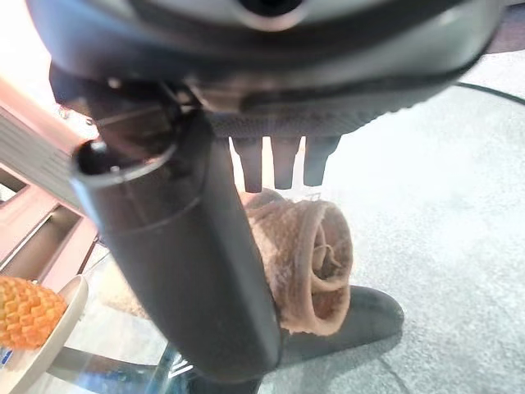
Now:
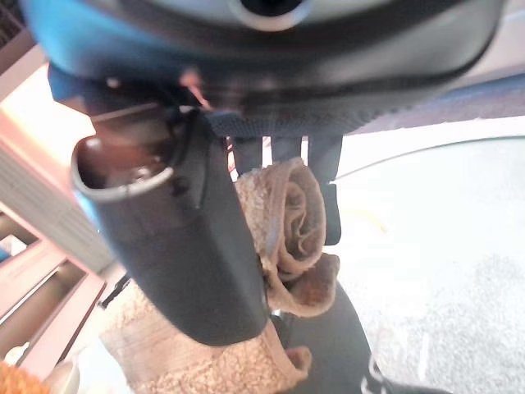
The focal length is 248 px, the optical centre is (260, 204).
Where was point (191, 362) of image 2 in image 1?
hidden
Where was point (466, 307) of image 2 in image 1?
[410, 232]
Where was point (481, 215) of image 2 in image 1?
[441, 155]
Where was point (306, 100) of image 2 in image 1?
on the gripper
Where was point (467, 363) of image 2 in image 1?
[403, 273]
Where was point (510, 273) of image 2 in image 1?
[451, 204]
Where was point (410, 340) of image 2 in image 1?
[362, 259]
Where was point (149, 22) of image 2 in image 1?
on the gripper
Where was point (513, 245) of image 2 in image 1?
[460, 180]
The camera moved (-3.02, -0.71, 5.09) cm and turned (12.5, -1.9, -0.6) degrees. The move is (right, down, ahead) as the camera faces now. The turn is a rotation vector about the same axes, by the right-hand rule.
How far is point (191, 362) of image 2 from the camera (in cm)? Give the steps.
Match in image 1: hidden, so can't triangulate
Estimated depth ≈ 11.0 cm
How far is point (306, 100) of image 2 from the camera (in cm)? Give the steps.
Match in image 1: it moves with the camera, so can't triangulate
Estimated depth ≈ 6.1 cm
